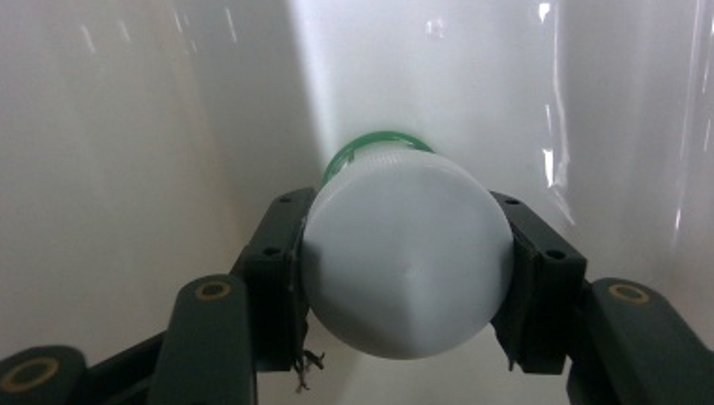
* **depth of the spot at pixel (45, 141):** 137 millimeters
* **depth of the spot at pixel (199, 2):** 120 millimeters
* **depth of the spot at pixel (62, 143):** 137 millimeters
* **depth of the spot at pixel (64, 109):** 133 millimeters
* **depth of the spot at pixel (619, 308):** 65 millimeters
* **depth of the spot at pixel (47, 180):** 143 millimeters
